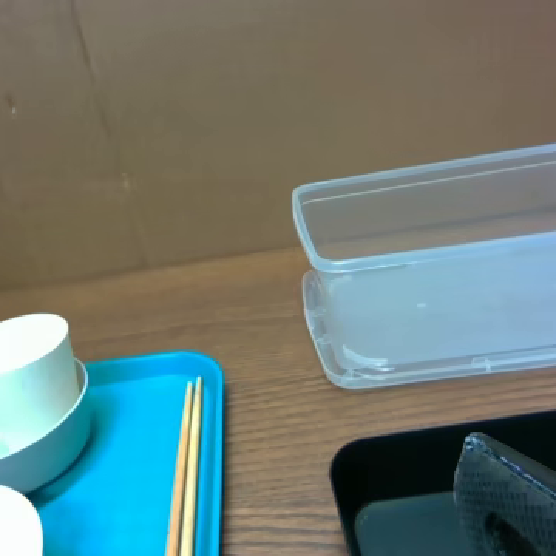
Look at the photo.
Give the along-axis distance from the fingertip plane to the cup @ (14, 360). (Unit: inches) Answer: Around 8 in
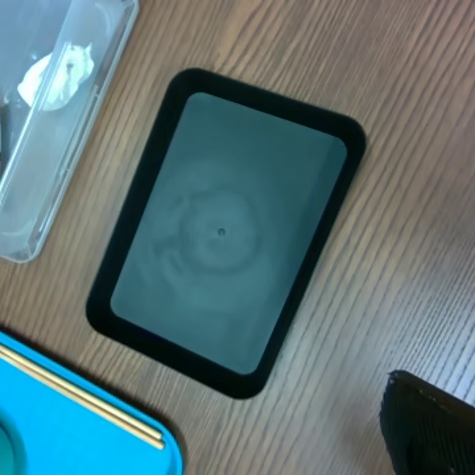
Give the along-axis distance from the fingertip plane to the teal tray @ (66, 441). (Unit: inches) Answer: Around 10 in
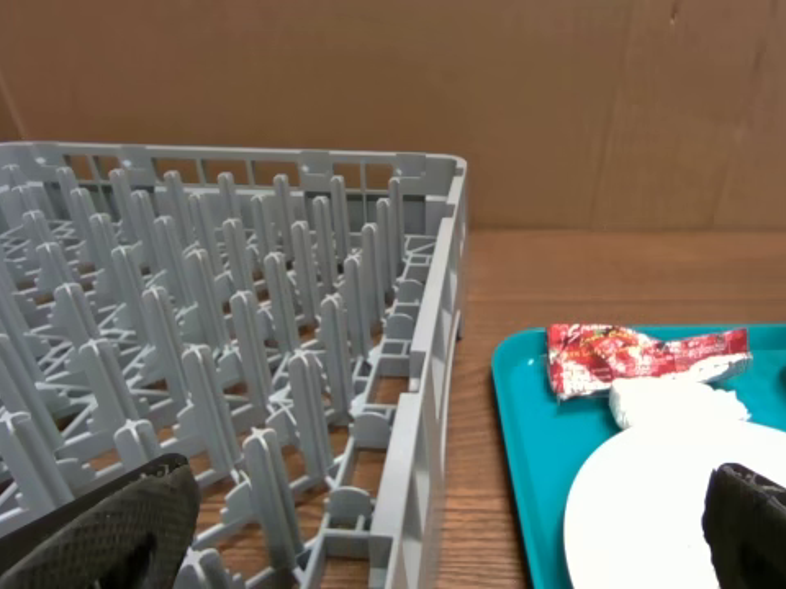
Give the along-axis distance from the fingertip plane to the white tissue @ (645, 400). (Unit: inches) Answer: Around 7 in
